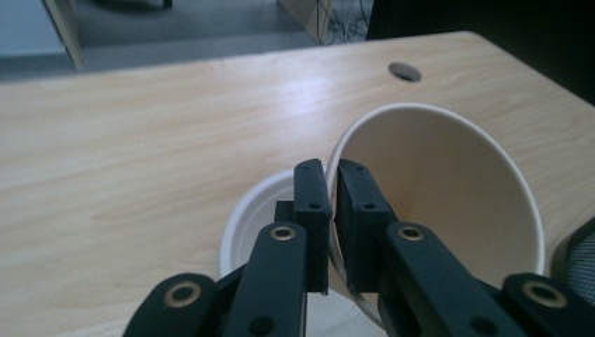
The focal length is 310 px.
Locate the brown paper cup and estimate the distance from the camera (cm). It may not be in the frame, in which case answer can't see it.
(451, 204), 17 centimeters

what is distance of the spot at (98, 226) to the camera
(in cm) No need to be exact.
Along the camera's viewing axis, the spot at (98, 226) is 22 centimeters out.

